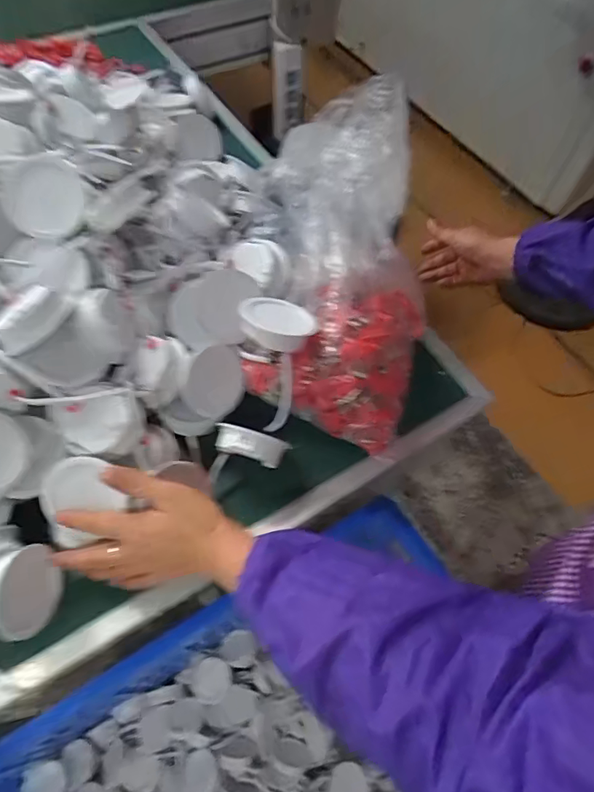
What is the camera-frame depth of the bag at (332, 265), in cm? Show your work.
Opposite edges: (341, 94), (373, 453)
Physical size parallel to the image plane ≈ 38.4 cm
Size in the image = √((373 − 341)² + (453 − 94)²) = 360 px
Focal length ≈ 480 px
Depth = focal length × physical size / size in the image = 480 × 38.4 / 360 = 51.2 cm
